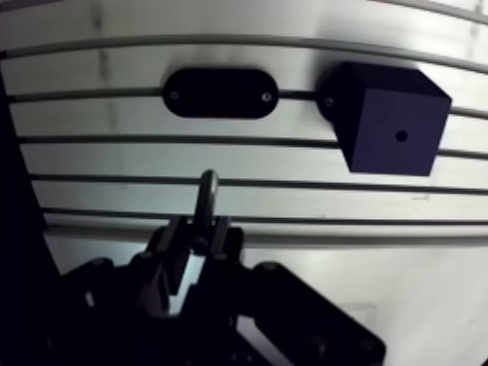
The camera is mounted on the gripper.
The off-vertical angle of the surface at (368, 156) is 88°.
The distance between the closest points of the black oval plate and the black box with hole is 37 millimeters.
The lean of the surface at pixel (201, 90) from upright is 67°.
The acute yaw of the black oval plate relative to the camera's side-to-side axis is 1°.
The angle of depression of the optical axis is 57°.
